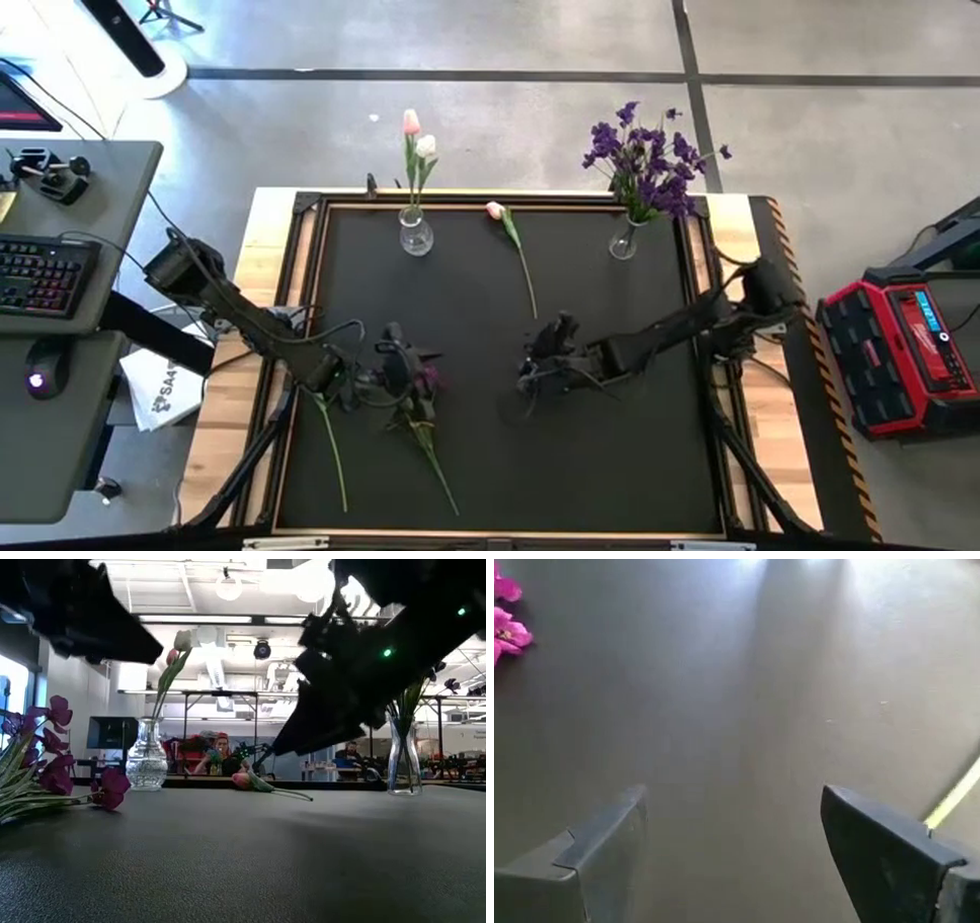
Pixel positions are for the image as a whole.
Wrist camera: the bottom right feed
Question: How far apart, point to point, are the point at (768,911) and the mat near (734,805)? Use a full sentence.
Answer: The 3D distance between the point at (768,911) and the mat near (734,805) comes to 0.048 m.

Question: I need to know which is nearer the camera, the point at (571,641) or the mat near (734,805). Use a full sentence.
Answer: Between the point at (571,641) and the mat near (734,805), the lens is nearest to the mat near (734,805).

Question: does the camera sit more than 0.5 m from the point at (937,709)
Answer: No

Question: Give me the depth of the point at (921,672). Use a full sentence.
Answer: The camera is separated from the point at (921,672) by 0.236 m.

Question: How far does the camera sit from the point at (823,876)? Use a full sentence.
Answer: The point at (823,876) lies at roughly 0.156 m from the camera.

